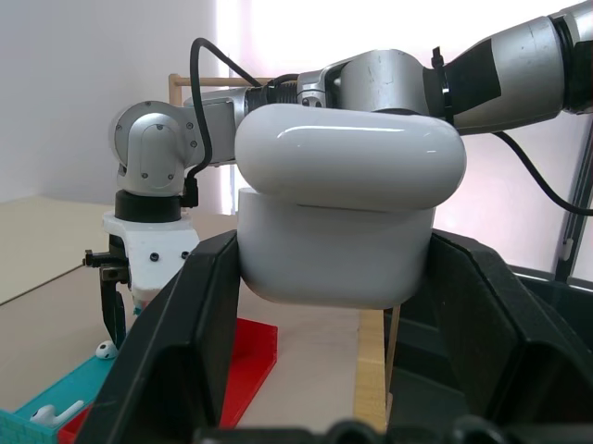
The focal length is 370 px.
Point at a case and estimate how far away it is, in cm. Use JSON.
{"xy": [347, 212], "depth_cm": 8.6}
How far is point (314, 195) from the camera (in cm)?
8.0
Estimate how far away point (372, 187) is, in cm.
7.6
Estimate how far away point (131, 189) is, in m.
0.259
